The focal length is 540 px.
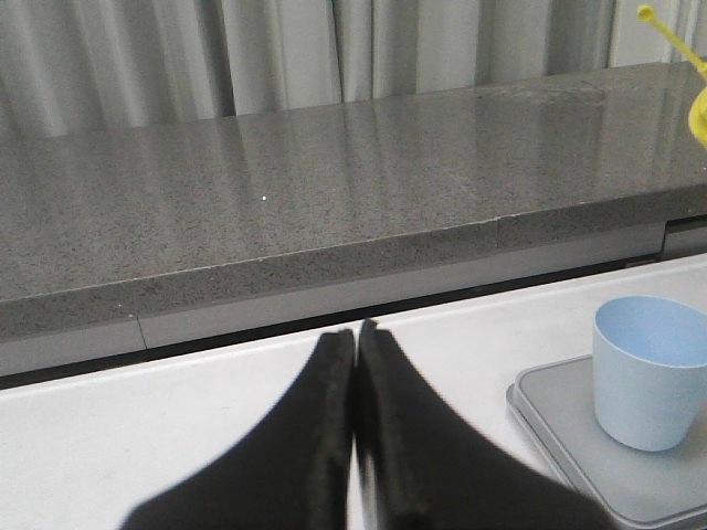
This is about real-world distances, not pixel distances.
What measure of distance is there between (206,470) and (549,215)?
55.7cm

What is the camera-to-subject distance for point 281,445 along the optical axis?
0.074 meters

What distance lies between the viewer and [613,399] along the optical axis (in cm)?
35.1

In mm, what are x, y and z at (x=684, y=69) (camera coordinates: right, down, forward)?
(683, -355, 1131)

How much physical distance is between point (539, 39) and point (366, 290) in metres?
0.850

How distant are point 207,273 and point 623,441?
369 mm

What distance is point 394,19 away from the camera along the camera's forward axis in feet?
3.550

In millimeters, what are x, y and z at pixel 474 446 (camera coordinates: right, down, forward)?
(16, 28, 73)

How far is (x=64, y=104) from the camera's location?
3.288ft

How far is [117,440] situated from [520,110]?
78.2cm

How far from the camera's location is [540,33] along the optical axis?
3.799 feet

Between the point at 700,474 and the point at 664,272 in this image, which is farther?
the point at 664,272

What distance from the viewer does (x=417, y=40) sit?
114.6 cm

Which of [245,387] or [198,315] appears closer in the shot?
[245,387]

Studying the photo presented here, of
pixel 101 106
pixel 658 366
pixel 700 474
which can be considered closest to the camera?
pixel 658 366

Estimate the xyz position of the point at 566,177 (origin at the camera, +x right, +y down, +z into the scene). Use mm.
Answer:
(252, -75, 647)

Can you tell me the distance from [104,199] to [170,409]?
13.14 inches

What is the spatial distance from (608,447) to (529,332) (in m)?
0.182

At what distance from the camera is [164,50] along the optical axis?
1038 mm

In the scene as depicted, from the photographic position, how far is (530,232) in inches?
22.76

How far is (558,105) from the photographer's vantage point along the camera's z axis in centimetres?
95.2

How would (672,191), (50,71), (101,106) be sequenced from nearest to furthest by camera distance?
1. (672,191)
2. (50,71)
3. (101,106)

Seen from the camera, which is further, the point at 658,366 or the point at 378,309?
the point at 378,309
